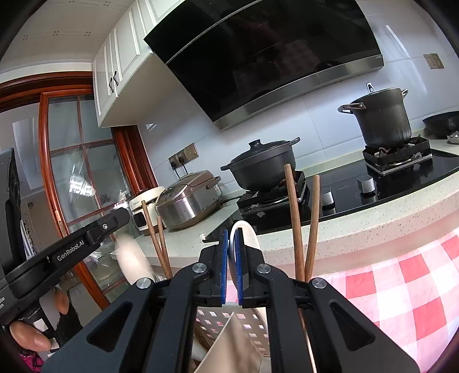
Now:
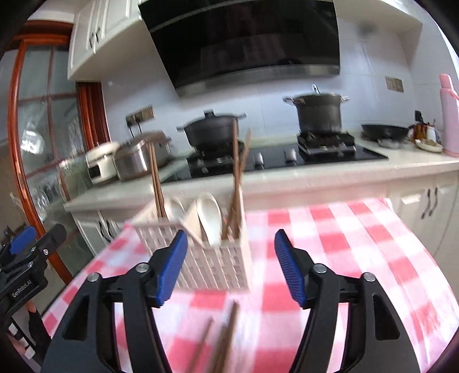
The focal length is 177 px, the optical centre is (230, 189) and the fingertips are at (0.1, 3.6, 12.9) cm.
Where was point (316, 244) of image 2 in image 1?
[408, 326]
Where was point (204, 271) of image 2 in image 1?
out of view
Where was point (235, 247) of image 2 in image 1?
out of view
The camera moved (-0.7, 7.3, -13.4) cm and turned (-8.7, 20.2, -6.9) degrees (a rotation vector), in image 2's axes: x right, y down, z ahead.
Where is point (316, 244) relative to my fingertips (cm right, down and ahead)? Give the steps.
Match in image 1: (408, 326)
Lens distortion: too large to triangulate
Depth ≈ 31.0 cm
Right of the camera ≈ 17.0 cm
Down from the camera ≈ 10.9 cm
From the fingertips = (right, down, depth) - fingertips = (17.0, 10.9, 31.0) - (0.1, 3.6, 12.9) = (16.9, 7.3, 18.1) cm
Would closing now pinch that exact spot? no
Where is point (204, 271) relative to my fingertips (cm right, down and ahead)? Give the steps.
Match in image 1: out of view, so can't triangulate
Depth ≈ 23.3 cm
Right of the camera ≈ -3.7 cm
Down from the camera ≈ 11.7 cm
From the fingertips = (right, down, depth) - fingertips = (-3.7, 11.7, 23.3) - (0.1, 3.6, 12.9) = (-3.8, 8.1, 10.4) cm
Would closing now pinch that exact spot? no
